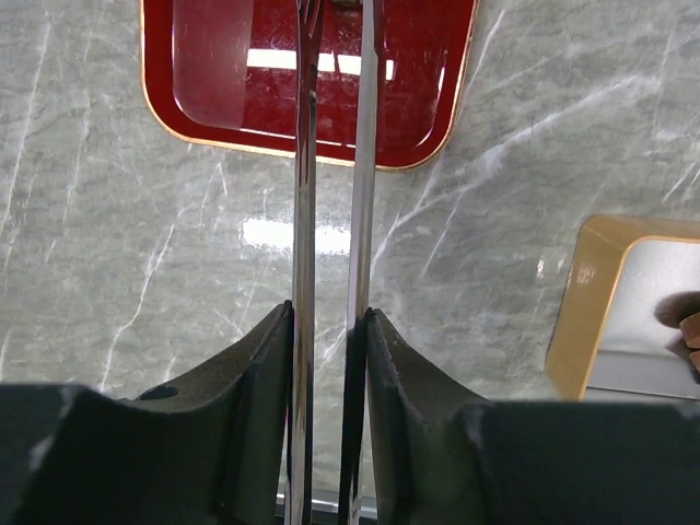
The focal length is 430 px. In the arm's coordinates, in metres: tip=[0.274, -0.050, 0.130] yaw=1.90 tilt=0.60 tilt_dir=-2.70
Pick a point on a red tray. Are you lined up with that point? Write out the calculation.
Red tray: pixel (220, 59)
Where the gripper would land if lowered vertically: (355, 238)
Offset right in the picture ≈ -0.076 m
Offset up in the picture ≈ 0.101 m
Picture right, in the arm's axes = (cos(yaw), sin(yaw)) = (cos(1.90), sin(1.90)) = (-0.323, 0.946)
Picture up, in the arm's axes = (-sin(yaw), cos(yaw)) = (-0.946, -0.323)
Move = offset right * picture right + offset up * picture up = -0.076 * (-0.323, 0.946) + 0.101 * (-0.946, -0.323) = (-0.071, -0.105) m
Target = tip + move = (0.274, -0.050) + (-0.071, -0.105) = (0.203, -0.155) m
Distance to move = sqrt((-0.071)^2 + (-0.105)^2) = 0.127 m
Lined up (within 0.02 m)? 0.127 >= 0.02, so no
